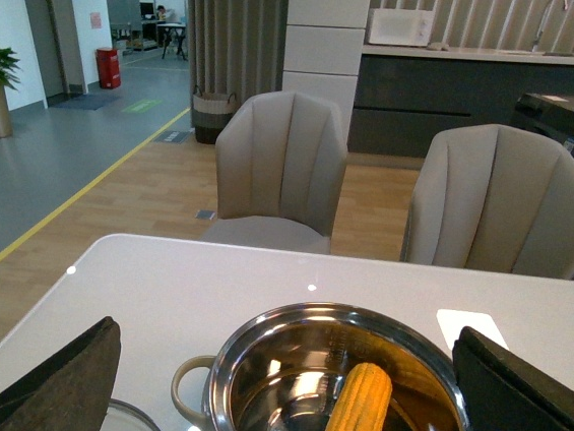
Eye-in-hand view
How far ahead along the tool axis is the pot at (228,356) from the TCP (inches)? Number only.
8.2
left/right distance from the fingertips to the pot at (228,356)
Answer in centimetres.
2.7 to the left
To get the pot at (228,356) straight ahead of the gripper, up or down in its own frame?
down
